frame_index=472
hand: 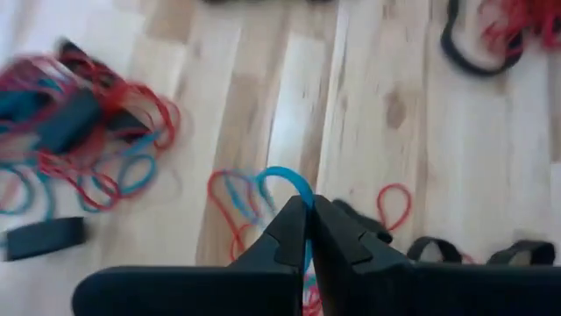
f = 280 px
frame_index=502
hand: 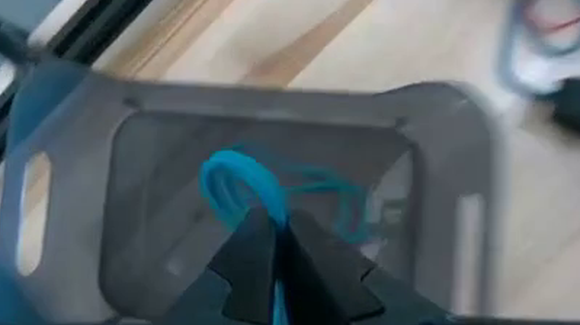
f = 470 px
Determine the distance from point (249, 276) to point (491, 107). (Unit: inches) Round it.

approximately 8 in

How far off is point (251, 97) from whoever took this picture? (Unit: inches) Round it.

approximately 10 in

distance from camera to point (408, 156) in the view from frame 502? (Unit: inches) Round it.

approximately 10 in

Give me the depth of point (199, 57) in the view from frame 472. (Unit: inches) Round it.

approximately 10 in

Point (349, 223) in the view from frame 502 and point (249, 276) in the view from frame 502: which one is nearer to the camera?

point (249, 276) in the view from frame 502

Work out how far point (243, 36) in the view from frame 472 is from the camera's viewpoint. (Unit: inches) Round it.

approximately 10 in

